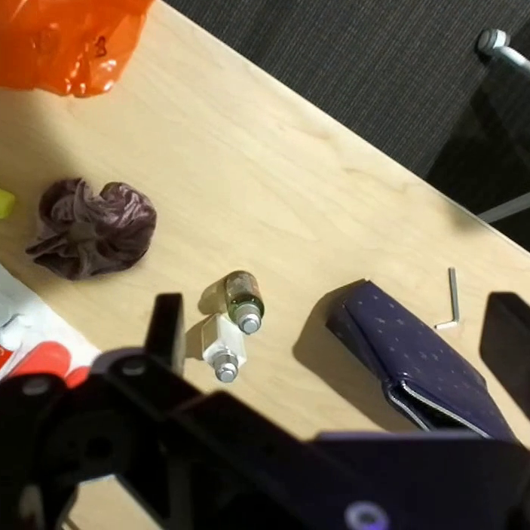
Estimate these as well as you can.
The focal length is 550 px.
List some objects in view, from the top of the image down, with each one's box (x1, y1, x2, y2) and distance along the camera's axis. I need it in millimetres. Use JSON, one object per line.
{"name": "purple velvet scrunchie", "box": [26, 179, 157, 280], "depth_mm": 451}
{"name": "small glass bottle", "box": [225, 271, 265, 335], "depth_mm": 425}
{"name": "dark blue wallet", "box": [327, 281, 515, 440], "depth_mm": 386}
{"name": "small glass bottle", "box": [201, 314, 247, 383], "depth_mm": 449}

